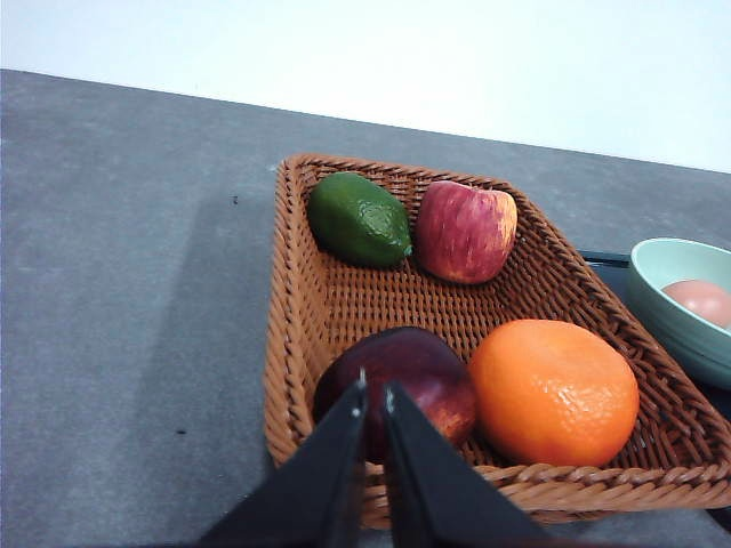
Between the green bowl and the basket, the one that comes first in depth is the basket.
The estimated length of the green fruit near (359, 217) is 8.3 centimetres.
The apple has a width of 6.8 centimetres.
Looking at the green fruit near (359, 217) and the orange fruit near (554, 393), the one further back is the green fruit.
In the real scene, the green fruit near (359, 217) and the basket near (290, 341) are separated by 14.9 centimetres, point to point.
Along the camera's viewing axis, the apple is 34.0 centimetres out.
